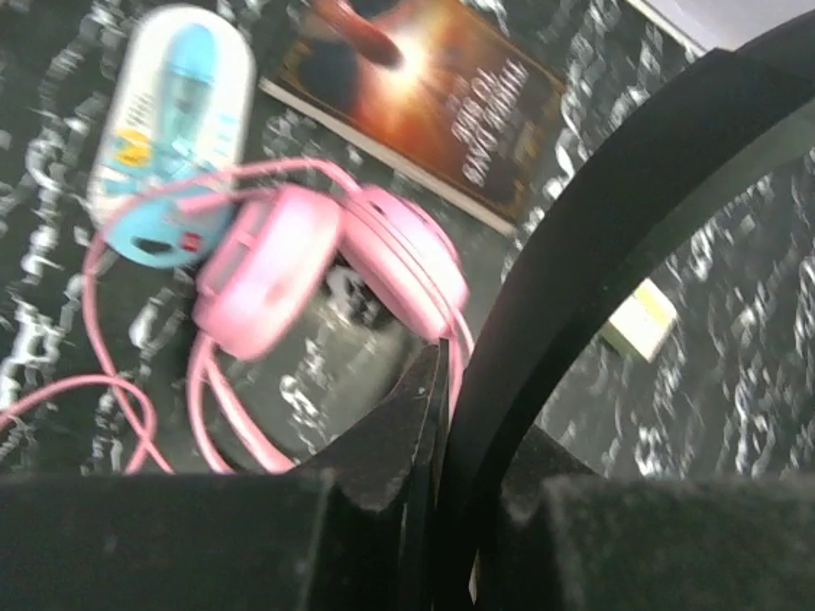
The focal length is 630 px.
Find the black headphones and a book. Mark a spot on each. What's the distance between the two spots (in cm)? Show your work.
Black headphones: at (741, 113), depth ~ 6.3 cm
Book: at (400, 70), depth ~ 45.6 cm
Gap in the image plane ~ 15.4 cm
Depth gap = 45.6 - 6.3 = 39.3 cm
Straight-line distance = sqrt(gap in the image plane**2 + depth gap**2) = sqrt(15.4**2 + 39.3**2) = 42.2 cm
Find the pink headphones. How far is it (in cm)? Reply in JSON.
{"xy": [259, 278], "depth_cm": 32.4}
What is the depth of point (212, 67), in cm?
40.2
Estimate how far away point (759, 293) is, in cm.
63.5
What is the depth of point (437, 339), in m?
0.41
